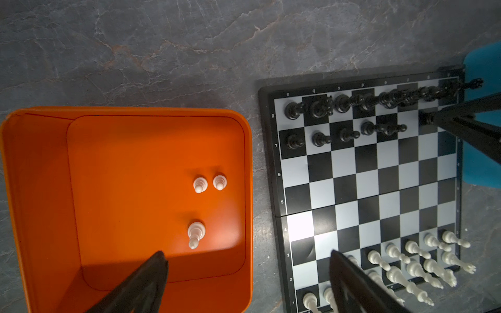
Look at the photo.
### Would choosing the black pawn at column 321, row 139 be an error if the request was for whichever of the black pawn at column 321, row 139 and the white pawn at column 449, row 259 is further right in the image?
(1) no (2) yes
2

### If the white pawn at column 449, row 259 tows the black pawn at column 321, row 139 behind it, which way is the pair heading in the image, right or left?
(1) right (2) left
1

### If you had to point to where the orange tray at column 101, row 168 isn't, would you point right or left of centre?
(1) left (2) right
2

